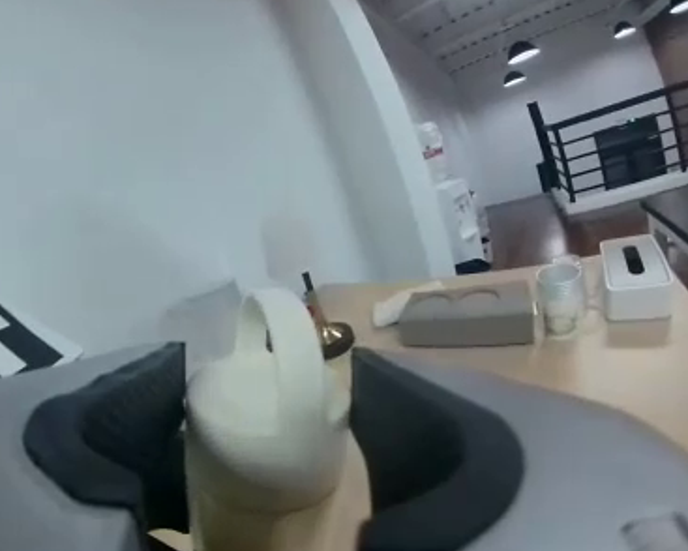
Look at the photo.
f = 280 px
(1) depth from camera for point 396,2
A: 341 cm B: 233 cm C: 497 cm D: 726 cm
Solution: B: 233 cm
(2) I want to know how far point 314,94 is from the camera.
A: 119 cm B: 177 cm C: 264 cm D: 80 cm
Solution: A: 119 cm
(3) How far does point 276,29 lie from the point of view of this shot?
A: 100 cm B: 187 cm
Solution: A: 100 cm
